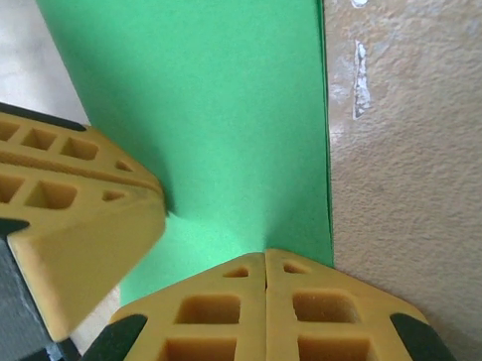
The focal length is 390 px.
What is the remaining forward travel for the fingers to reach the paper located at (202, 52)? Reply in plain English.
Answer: Only counting the approach direction, the paper located at (202, 52) is forward of the fingertip plane by 13 millimeters.
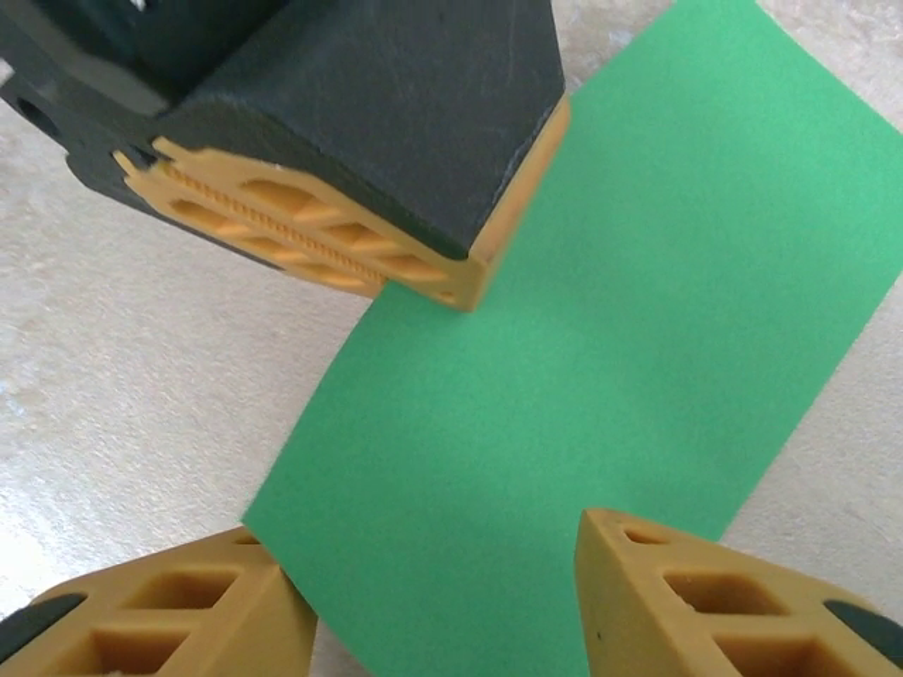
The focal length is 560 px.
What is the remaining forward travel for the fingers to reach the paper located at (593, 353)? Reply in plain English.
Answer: Only counting the approach direction, the paper located at (593, 353) is forward of the fingertip plane by 49 millimeters.
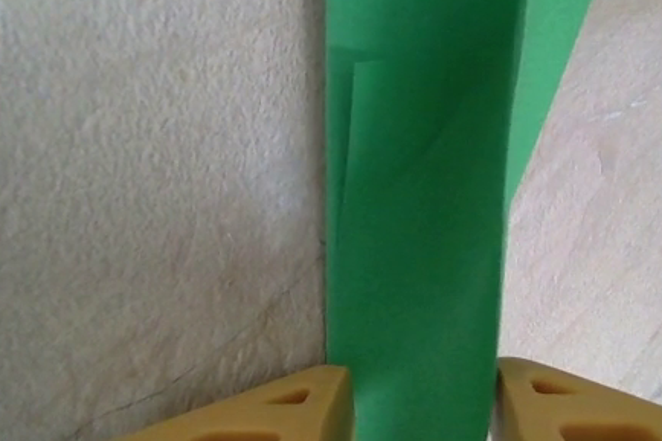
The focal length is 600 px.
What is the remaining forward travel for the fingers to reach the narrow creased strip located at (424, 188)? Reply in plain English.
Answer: Only counting the approach direction, the narrow creased strip located at (424, 188) is forward of the fingertip plane by 6 millimeters.
